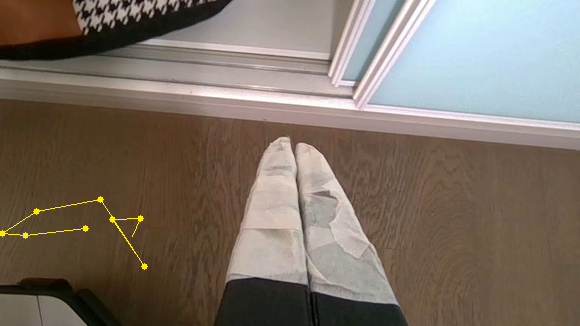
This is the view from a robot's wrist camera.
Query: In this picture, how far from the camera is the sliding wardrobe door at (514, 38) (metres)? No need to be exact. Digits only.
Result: 0.47
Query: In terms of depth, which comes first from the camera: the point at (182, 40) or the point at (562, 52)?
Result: point at (562, 52)
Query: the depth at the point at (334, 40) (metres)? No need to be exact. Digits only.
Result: 0.69
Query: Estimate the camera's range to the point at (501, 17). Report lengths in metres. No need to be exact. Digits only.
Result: 0.43
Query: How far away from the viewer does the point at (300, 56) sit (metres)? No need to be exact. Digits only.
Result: 0.68
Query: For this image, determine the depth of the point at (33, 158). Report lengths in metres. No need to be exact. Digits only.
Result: 0.66
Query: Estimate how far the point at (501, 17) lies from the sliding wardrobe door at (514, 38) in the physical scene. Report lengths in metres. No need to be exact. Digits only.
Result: 0.05
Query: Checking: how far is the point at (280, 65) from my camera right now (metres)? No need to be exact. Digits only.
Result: 0.68
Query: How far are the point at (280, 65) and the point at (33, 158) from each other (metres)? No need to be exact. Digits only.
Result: 0.48
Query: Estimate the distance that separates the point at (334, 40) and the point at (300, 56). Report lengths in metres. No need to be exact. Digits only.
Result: 0.07
